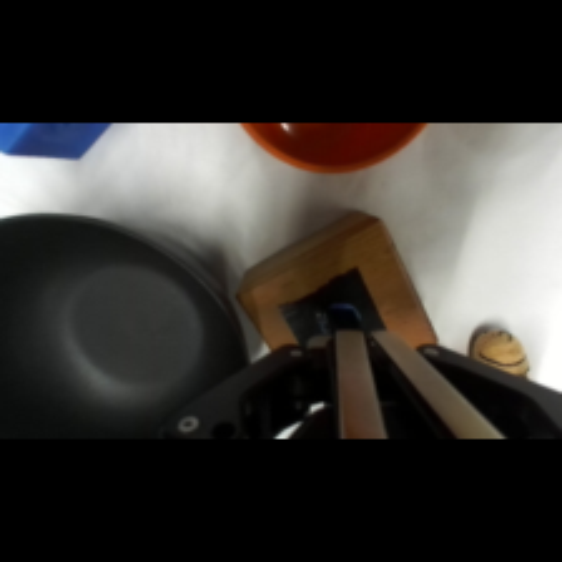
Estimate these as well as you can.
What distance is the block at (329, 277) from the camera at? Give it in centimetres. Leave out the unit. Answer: 16.3
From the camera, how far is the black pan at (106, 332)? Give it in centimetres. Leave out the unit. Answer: 21.2
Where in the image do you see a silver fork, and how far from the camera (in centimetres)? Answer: not in view
